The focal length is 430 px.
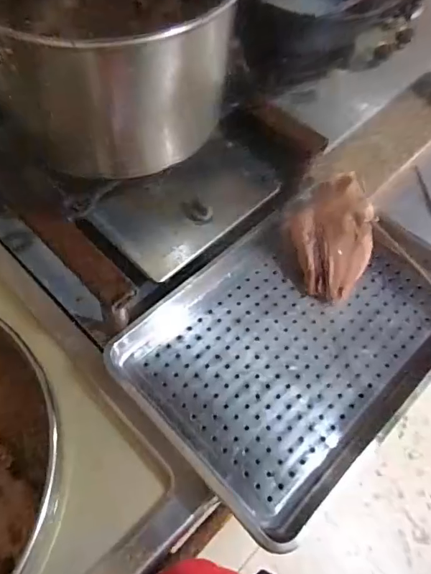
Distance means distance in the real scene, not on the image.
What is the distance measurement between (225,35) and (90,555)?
30.61 inches

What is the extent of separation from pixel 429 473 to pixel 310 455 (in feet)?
3.242

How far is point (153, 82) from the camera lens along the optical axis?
2.142 feet

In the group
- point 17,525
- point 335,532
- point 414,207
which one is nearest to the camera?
point 17,525

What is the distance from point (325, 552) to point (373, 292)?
2.993 ft

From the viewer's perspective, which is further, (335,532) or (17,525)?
(335,532)

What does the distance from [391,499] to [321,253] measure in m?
0.993

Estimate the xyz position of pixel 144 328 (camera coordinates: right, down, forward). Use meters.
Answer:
(-0.124, 0.073, 0.728)

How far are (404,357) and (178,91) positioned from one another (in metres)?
0.565

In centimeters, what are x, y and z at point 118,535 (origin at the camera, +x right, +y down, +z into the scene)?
(-14.8, 37.7, 62.9)

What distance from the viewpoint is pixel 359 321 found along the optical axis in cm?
78.1

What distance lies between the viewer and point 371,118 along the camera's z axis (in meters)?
0.989

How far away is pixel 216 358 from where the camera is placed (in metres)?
0.721

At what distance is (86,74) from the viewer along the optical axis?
2.075 feet

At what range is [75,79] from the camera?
63.3 cm

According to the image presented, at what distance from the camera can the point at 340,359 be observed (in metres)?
0.742

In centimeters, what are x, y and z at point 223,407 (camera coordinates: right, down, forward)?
(1.0, 19.3, 68.1)

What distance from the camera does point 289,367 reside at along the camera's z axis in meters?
0.725

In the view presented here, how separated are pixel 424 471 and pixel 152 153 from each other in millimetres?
1319

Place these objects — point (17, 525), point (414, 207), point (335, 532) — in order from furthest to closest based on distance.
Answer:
point (335, 532), point (414, 207), point (17, 525)

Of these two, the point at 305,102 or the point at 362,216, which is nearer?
the point at 362,216

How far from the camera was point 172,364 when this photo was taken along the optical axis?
707mm

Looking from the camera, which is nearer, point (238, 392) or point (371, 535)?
point (238, 392)
